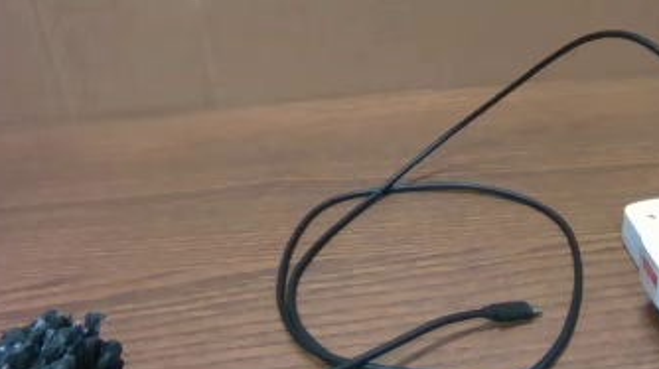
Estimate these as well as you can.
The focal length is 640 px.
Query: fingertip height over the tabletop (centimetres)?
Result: 18.4 cm
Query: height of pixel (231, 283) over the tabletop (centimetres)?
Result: 0.0 cm
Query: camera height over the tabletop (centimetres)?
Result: 25.7 cm
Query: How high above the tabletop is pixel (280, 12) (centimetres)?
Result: 8.9 cm
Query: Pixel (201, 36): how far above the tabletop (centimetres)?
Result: 7.2 cm
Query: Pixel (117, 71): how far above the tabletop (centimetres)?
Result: 4.4 cm
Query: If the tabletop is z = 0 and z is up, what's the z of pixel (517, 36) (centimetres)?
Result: 4.6 cm
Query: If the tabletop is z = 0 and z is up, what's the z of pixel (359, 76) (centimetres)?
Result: 1.8 cm
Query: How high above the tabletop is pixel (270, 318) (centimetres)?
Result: 0.0 cm
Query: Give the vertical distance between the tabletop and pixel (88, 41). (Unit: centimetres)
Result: 7.6 cm
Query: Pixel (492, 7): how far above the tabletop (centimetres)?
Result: 7.8 cm
